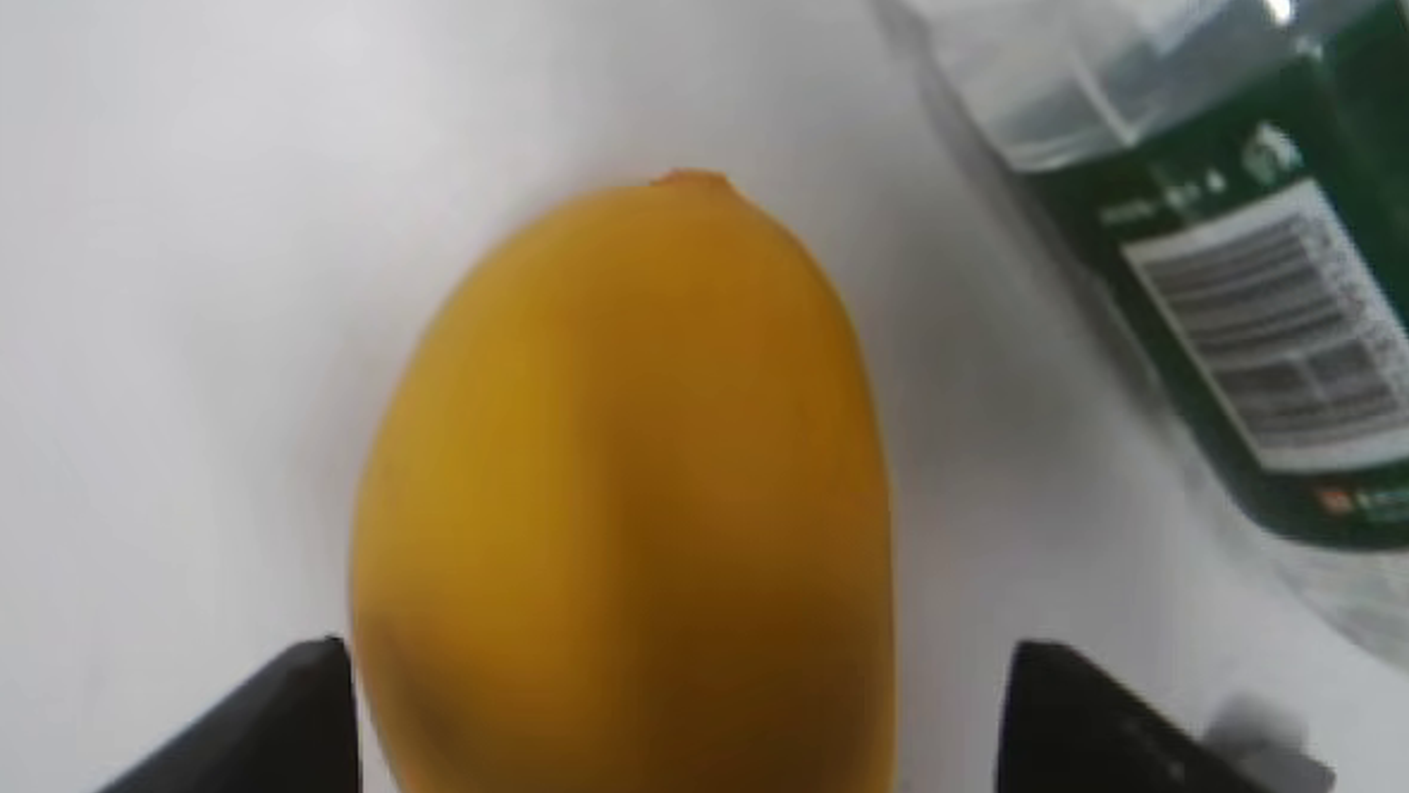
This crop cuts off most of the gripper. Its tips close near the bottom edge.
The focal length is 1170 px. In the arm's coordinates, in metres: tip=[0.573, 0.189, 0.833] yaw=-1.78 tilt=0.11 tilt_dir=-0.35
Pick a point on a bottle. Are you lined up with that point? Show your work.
Bottle: pixel (1178, 58)
Spot straight below the gripper: (664, 551)
Offset right in the picture ~ 0.048 m
Offset up in the picture ~ 0.068 m
Picture right, in the arm's axes = (cos(yaw), sin(yaw)) = (cos(-1.78), sin(-1.78)) = (-0.208, -0.978)
Picture up, in the arm's axes = (-sin(yaw), cos(yaw)) = (0.978, -0.208)
Move = offset right * picture right + offset up * picture up = 0.048 * (-0.208, -0.978) + 0.068 * (0.978, -0.208) = (0.057, -0.061) m
Target = tip + move = (0.573, 0.189) + (0.057, -0.061) = (0.630, 0.128) m
Length of the move = sqrt(0.057**2 + (-0.061)**2) = 0.083 m
Lined up (within 0.02 m)? 0.083 >= 0.02, so no
